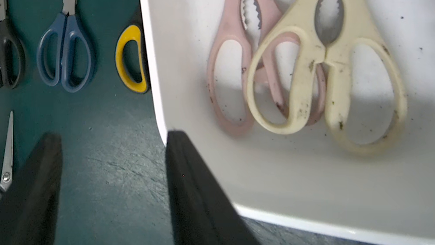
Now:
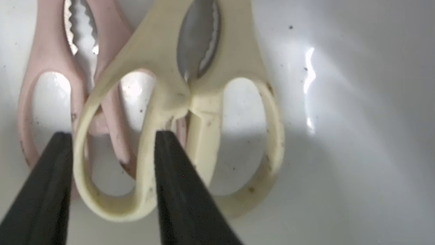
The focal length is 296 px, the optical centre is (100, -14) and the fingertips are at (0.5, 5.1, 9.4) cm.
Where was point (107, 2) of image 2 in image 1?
out of view
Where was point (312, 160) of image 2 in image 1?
out of view
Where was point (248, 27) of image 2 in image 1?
[363, 8]
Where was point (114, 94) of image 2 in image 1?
[271, 56]
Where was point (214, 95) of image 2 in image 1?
[343, 50]
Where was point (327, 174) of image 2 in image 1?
out of view
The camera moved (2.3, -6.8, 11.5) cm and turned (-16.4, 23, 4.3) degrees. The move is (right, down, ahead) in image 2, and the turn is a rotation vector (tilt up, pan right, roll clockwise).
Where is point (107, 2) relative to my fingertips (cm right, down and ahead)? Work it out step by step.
Same point in image 1: out of view, so can't triangulate
Depth ~ 11.7 cm
Right of the camera = (x - centre x) * depth / focal length = (107 - 100) * 11.7 / 296 = 0.3 cm
Down from the camera = (y - centre y) * depth / focal length = (2 - (-14)) * 11.7 / 296 = 0.6 cm
From the fingertips = (right, down, depth) - fingertips = (0.3, 0.6, 11.7) - (0.5, 5.1, 9.4) = (-0.2, -4.5, 2.3) cm
Is that point where the fingertips would close? no
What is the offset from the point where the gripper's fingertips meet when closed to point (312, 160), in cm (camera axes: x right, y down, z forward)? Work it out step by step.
Same point in image 1: out of view, so can't triangulate
Depth ~ 12.1 cm
Right of the camera ~ 8.7 cm
Down from the camera ~ 6.7 cm
From the fingertips = (right, down, depth) - fingertips = (8.7, 6.7, 12.1) - (0.5, 5.1, 9.4) = (8.2, 1.6, 2.7) cm
Is that point where the fingertips would close? no
